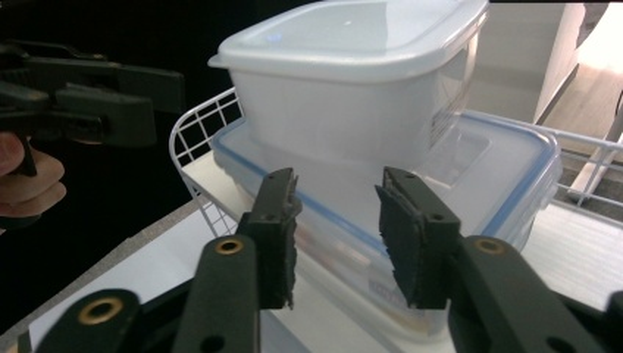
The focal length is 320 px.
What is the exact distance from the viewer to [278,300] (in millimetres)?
79

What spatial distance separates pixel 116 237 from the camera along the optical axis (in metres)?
1.226

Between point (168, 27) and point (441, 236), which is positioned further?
point (168, 27)

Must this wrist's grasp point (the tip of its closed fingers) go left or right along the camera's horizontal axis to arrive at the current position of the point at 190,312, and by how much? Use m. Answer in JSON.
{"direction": "left", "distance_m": 0.029}

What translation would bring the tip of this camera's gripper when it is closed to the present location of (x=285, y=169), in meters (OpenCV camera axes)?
(-0.017, -0.009, -0.005)

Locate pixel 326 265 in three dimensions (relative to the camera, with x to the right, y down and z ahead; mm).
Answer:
(10, 55, 197)

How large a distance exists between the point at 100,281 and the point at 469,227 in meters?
0.569

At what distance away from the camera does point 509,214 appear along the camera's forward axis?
0.453ft

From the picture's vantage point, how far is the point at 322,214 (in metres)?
0.157

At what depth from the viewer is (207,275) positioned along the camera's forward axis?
61 mm

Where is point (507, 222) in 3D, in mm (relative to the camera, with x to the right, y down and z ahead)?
(85, 20, 137)

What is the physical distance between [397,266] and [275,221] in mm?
36

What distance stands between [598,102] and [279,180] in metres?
2.152

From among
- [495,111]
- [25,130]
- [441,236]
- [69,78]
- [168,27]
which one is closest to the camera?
[441,236]

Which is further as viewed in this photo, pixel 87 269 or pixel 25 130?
pixel 87 269

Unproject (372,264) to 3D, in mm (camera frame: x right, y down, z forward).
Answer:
(27, 38, 139)

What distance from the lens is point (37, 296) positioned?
3.668 ft

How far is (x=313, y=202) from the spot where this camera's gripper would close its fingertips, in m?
0.052

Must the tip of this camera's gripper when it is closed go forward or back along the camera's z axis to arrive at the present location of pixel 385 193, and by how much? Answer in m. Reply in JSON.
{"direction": "back", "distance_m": 0.019}

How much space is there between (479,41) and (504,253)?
1621 millimetres

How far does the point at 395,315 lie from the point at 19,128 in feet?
0.650

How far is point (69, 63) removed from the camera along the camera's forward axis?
0.185 m

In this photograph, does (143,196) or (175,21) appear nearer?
(175,21)

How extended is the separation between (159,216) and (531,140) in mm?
1373

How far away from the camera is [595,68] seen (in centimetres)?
185.2

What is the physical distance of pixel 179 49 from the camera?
3.479 ft

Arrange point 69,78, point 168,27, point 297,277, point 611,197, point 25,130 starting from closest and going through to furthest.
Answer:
point 25,130
point 69,78
point 297,277
point 168,27
point 611,197
